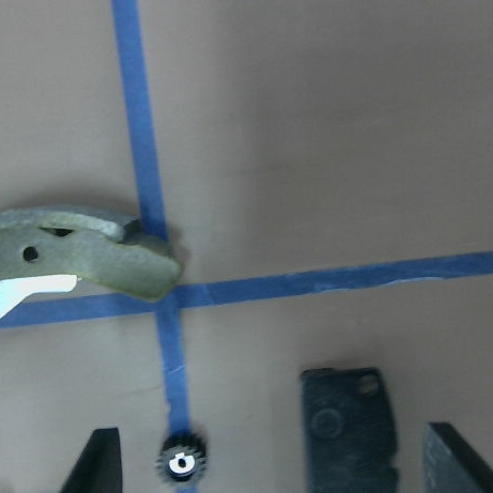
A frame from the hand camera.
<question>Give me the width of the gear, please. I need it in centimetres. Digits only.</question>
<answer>2.1</answer>
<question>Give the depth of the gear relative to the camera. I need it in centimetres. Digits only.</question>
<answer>21.7</answer>
